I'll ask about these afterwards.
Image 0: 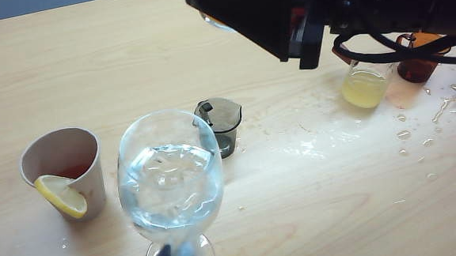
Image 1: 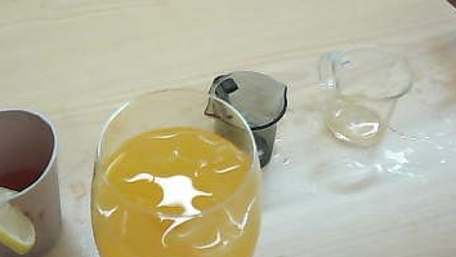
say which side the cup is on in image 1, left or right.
Right
